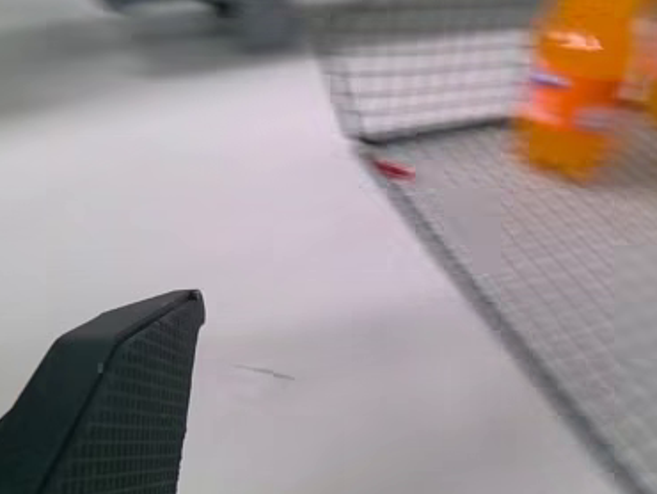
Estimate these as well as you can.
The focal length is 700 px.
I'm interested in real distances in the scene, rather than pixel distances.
Distance (the spot at pixel (444, 210), the spot at pixel (269, 366)) = 0.150m
real distance the spot at pixel (531, 436) to the spot at pixel (640, 413) = 0.049m
range the spot at pixel (565, 237) to the spot at pixel (464, 183) = 0.069m
